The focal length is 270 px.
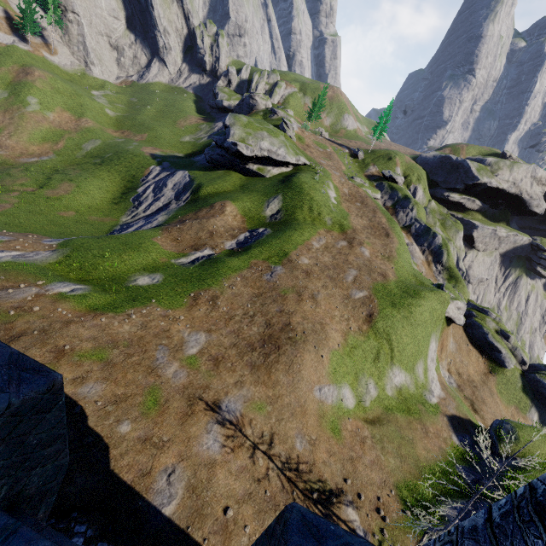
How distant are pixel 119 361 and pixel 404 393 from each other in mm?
22057

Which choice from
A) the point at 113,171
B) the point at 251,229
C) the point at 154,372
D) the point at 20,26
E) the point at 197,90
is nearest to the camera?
the point at 154,372

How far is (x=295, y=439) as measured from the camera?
15.5m

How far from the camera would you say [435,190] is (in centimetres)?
5919

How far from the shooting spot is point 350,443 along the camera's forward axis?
1691cm

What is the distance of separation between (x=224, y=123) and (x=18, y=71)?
44.6m

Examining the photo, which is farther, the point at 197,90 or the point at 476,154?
the point at 197,90

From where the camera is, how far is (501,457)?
1992 cm

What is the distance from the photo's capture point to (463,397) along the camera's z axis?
28578 mm

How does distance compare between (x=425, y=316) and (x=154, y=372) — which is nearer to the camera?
(x=154, y=372)

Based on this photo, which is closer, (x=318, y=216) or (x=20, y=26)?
(x=318, y=216)

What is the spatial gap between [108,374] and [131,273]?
10844 millimetres

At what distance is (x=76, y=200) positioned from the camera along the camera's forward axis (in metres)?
37.7

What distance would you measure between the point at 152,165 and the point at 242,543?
4837 cm

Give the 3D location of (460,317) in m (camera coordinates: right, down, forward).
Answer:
(20.13, 4.81, 29.34)

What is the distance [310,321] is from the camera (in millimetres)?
21062

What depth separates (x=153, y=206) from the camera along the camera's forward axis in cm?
3878

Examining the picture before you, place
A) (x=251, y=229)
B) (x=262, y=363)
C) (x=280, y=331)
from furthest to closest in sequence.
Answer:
(x=251, y=229), (x=280, y=331), (x=262, y=363)

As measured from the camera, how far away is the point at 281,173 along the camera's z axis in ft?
134

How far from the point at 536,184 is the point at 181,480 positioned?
3113 inches

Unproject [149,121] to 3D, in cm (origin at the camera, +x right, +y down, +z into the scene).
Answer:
(-2659, -3266, 5888)

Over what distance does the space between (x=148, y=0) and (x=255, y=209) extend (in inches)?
2768

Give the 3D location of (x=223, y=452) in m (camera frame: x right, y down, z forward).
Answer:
(-2.42, 8.72, 13.26)
